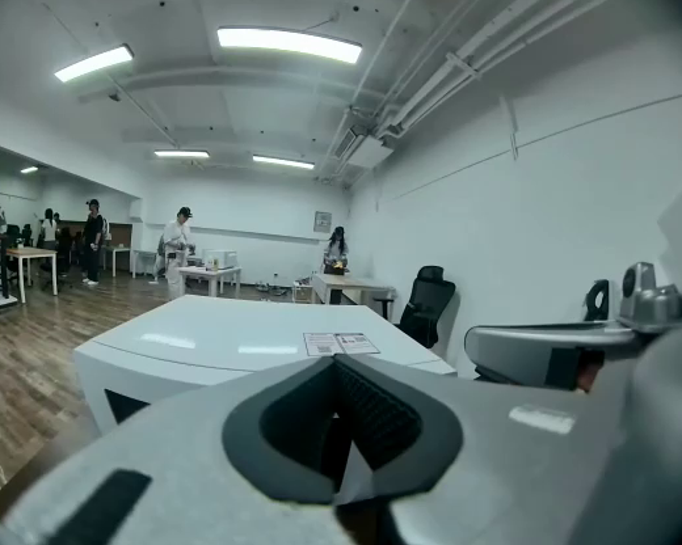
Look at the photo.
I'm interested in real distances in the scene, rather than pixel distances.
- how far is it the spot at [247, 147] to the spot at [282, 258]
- 291.5 cm
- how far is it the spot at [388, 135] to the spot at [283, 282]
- 430.4 cm
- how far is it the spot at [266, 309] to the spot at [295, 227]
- 507.3 cm
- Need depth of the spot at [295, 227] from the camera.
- 515.3 cm
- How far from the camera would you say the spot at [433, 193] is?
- 222.9 cm
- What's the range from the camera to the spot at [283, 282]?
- 534.5 cm
